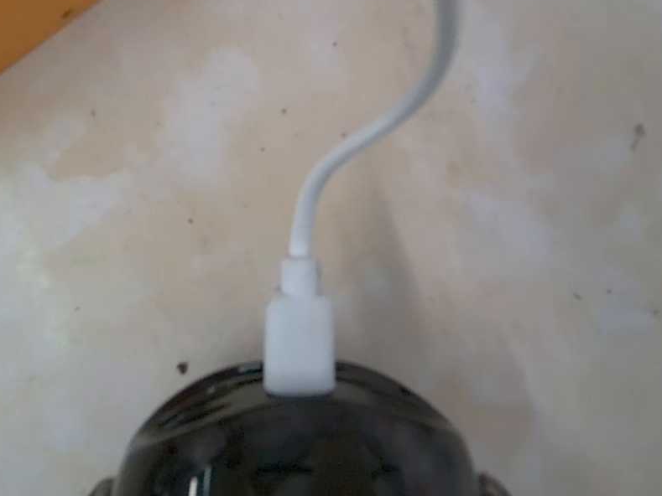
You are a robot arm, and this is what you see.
What's the depth of the point at (231, 181) in this frame in centimetres? Leave out the unit. -> 10.7
From where this photo was taken, how far away is the point at (2, 240) in centimetres? Leave out the unit. -> 9.9
I'd like the distance from the camera to the point at (412, 344). Use centimetres. Leave out the unit. -> 11.8
Estimate the camera's range to the point at (40, 443). Use centimetres. Leave out the unit. -> 10.5
